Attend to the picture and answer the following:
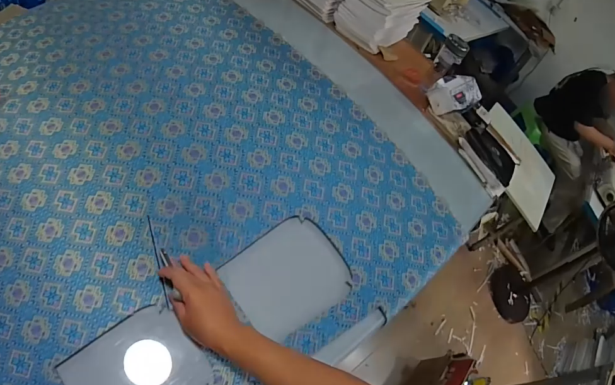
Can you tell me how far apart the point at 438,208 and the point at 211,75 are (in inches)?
23.24

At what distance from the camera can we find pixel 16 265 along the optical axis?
49.9cm

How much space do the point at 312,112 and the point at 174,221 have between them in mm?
412

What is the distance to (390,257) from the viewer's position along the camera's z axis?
0.749 meters

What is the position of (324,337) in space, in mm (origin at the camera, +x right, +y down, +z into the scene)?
(37, 241, 630)

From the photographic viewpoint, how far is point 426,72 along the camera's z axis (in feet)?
3.738

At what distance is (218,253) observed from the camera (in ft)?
2.069

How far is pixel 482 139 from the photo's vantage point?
1049mm

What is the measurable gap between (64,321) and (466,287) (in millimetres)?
1868

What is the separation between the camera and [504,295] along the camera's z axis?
190.1cm

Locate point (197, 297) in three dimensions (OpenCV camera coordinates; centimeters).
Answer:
(-15.1, 14.6, 50.9)

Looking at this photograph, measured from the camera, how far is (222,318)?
1.635 feet

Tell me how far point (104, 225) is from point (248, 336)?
1.042 ft

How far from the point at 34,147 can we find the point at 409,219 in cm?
78.1

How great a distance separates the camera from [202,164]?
2.346ft

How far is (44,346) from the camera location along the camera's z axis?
455 mm

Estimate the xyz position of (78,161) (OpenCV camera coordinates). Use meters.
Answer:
(-0.420, -0.070, 0.635)

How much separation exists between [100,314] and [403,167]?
2.302 feet
